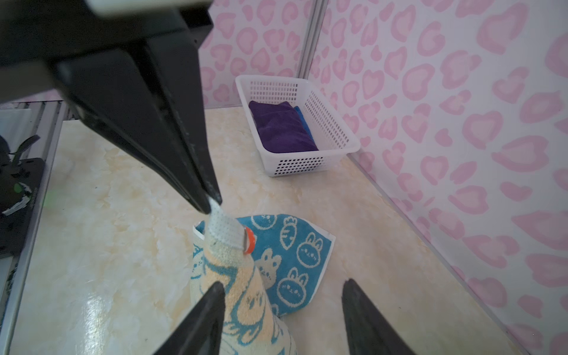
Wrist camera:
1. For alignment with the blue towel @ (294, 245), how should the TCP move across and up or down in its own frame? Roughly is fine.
Right by 0.03 m, down by 0.21 m
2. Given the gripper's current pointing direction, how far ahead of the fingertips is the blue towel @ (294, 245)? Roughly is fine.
Approximately 0.24 m
